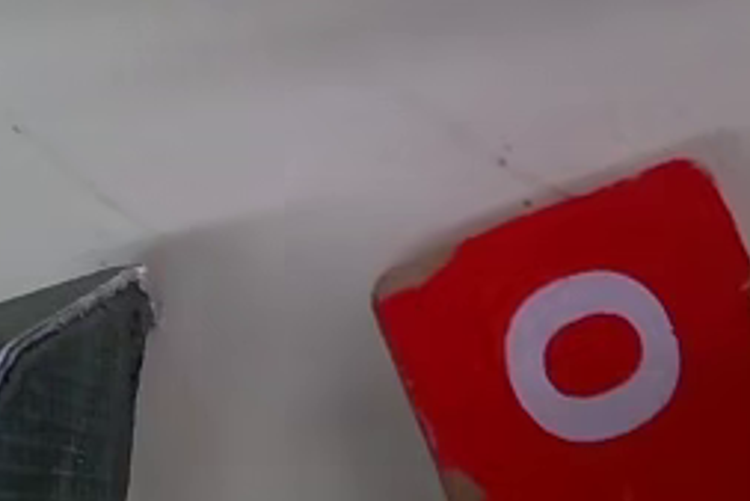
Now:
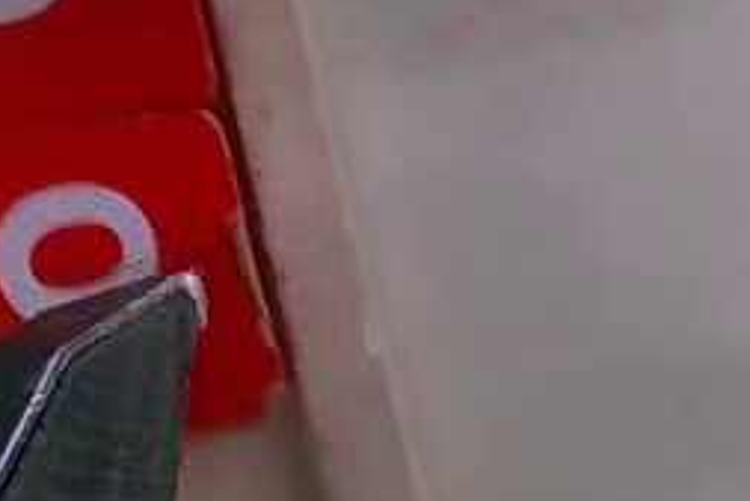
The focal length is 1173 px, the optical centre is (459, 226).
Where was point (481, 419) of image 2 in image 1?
out of view
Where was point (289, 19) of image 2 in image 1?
out of view
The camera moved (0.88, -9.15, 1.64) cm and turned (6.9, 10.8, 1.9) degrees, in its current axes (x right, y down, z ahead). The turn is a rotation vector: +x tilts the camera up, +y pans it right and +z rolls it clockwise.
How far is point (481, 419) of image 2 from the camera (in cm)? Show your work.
Match in image 1: out of view, so can't triangulate
Depth by eye ≈ 11.7 cm
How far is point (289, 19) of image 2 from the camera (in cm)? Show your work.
Match in image 1: out of view, so can't triangulate
Depth by eye ≈ 12.3 cm
